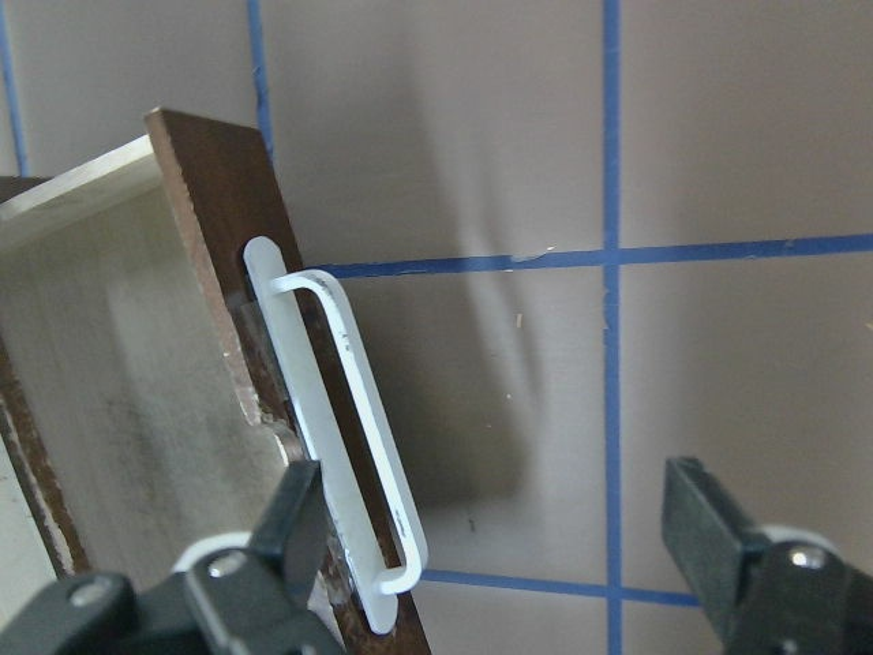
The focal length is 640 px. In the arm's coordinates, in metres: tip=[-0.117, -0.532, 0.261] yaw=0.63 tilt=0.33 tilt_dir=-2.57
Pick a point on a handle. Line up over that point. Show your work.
Handle: pixel (396, 580)
Where the gripper would land: (611, 310)
Offset right in the picture ≈ -0.081 m
Offset up in the picture ≈ -0.112 m
Picture right, in the arm's axes = (cos(yaw), sin(yaw)) = (cos(0.63), sin(0.63)) = (0.808, 0.589)
Picture up, in the arm's axes = (-sin(yaw), cos(yaw)) = (-0.589, 0.808)
Move = offset right · picture right + offset up · picture up = -0.081 · (0.808, 0.589) + (-0.112) · (-0.589, 0.808) = (0.001, -0.138) m
Goal = tip + move = (-0.117, -0.532) + (0.001, -0.138) = (-0.116, -0.670) m
Length of the move = √(0.001² + (-0.138)²) = 0.138 m
Lined up before moving (within 0.02 m)? 0.138 ≥ 0.02, so no
